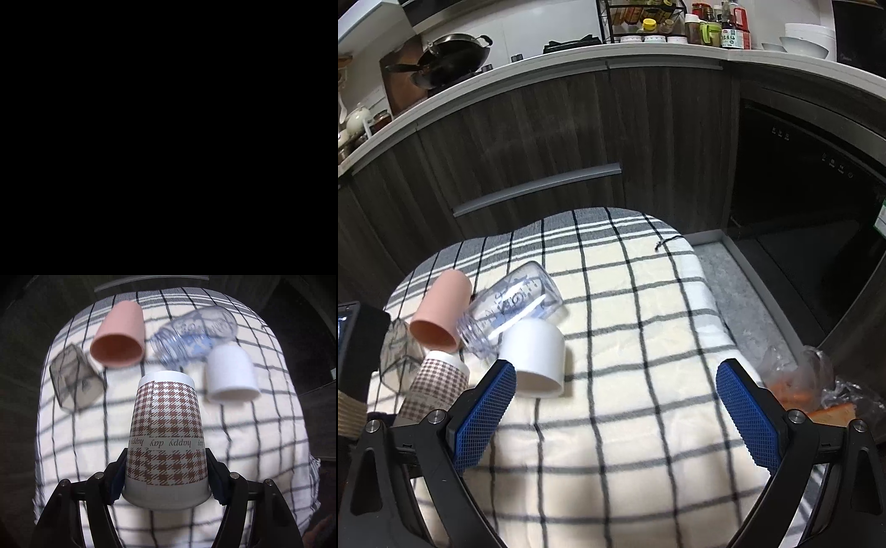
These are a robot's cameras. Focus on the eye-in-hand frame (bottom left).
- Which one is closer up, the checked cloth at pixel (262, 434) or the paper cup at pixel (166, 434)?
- the paper cup
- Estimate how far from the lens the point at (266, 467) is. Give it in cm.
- roughly 15.9 centimetres
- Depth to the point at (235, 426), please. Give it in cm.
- roughly 16.9 centimetres
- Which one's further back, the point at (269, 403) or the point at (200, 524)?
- the point at (269, 403)
